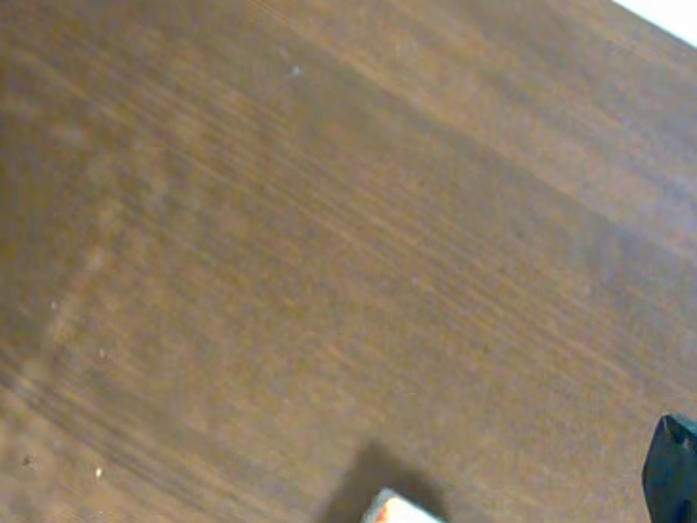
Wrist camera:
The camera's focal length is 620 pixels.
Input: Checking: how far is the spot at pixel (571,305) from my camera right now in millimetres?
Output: Approximately 388 mm.
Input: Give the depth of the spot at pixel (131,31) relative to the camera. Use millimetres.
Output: Approximately 369 mm.
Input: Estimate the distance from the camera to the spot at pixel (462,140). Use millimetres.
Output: Approximately 397 mm.
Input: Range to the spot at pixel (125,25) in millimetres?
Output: Approximately 370 mm.
